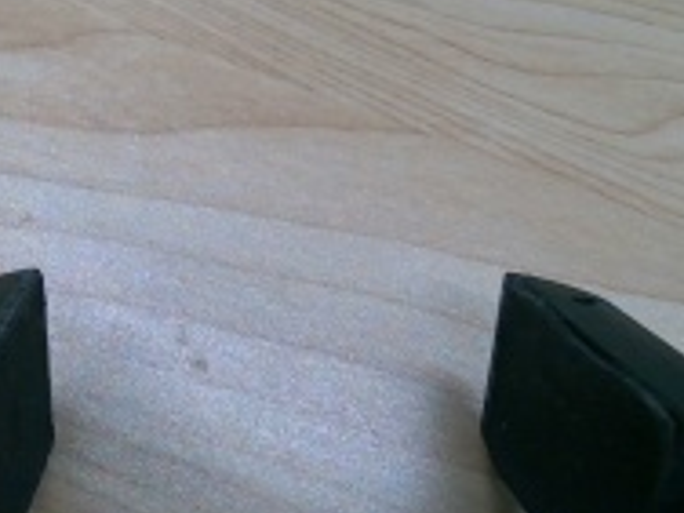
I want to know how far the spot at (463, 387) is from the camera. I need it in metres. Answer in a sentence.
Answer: In camera coordinates, the spot at (463, 387) has a depth of 0.114 metres.
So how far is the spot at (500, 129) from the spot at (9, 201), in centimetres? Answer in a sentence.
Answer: The 3D distance between the spot at (500, 129) and the spot at (9, 201) comes to 8.2 centimetres.
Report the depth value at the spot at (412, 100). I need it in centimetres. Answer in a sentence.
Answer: In this image, the depth of the spot at (412, 100) is roughly 14.2 centimetres.
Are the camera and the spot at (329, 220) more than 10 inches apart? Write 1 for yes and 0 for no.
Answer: 0
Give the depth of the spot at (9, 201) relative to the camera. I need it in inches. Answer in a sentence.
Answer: Measured from the camera, the spot at (9, 201) is 4.7 inches away.
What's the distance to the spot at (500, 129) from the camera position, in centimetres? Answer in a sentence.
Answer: In camera coordinates, the spot at (500, 129) has a depth of 14.1 centimetres.
